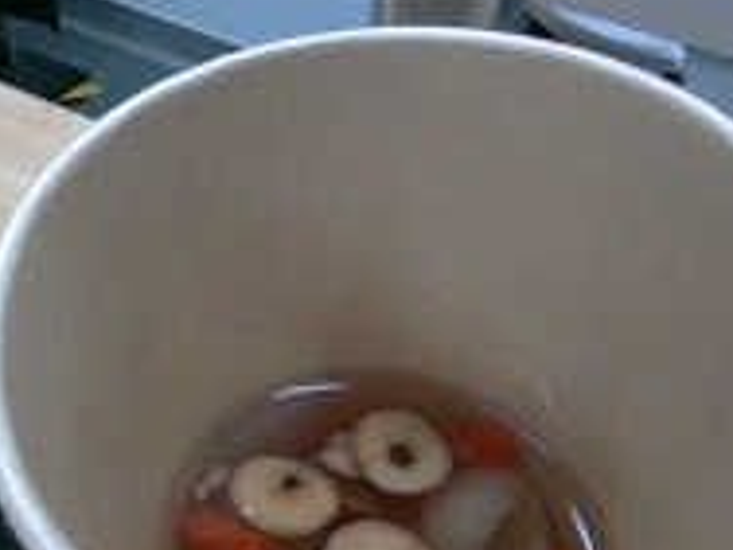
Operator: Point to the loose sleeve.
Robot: no loose sleeve in view
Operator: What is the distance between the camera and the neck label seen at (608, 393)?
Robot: not visible
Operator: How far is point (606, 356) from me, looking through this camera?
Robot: 11.2 cm
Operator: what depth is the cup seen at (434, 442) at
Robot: 13.1 cm
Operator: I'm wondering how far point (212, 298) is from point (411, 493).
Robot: 4.0 cm
